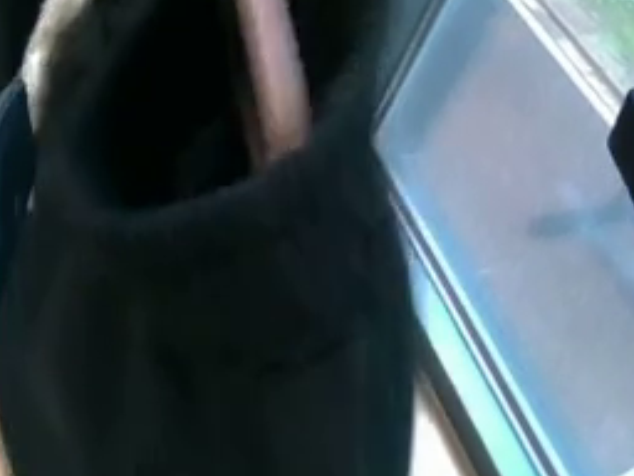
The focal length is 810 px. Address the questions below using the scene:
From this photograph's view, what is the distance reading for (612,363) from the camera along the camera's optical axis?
1195 mm

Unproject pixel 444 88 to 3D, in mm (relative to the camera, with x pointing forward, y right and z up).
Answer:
(1404, 221, 268)

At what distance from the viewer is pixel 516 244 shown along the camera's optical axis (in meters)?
1.327

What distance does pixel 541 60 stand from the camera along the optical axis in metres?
1.195

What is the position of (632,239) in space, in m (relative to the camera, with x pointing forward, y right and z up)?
(1.115, 0.426, 0.002)

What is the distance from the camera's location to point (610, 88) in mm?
1085

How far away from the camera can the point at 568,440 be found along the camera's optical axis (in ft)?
4.185

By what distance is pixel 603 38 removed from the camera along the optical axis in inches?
42.71

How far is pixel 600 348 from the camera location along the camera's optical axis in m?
1.213

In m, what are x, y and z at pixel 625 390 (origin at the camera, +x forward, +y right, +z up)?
(1.186, 0.434, -0.213)

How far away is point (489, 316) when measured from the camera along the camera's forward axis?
1.400 m

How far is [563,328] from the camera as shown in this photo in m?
1.273
